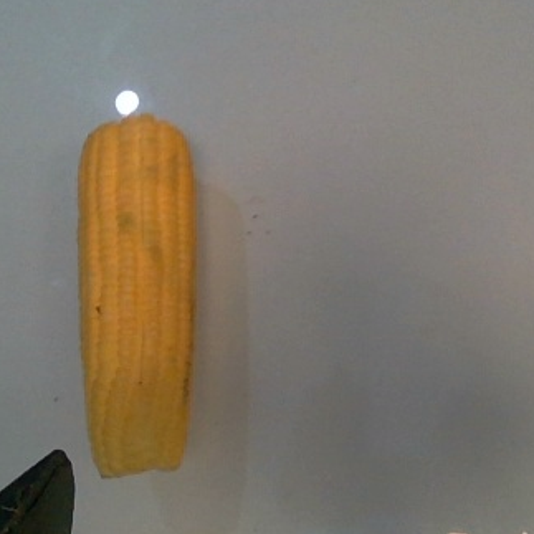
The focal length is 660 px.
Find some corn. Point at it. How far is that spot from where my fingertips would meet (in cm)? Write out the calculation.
Where the fingertips would meet: pixel (341, 479), depth ≈ 10.0 cm
Corn: pixel (136, 176), depth ≈ 27.8 cm
Forward = object depth − fingertip depth = 27.8 − 10.0 = 17.8 cm
Right of the fingertips ≈ -7.3 cm
Down from the fingertips ≈ -8.8 cm
Straight-line distance = √(forward² + right² + down²) = √(17.8² + (-7.3)² + (-8.8)²) = 21.2 cm
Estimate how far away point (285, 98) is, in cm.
33.0
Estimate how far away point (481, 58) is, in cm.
32.1
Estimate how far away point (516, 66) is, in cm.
31.8
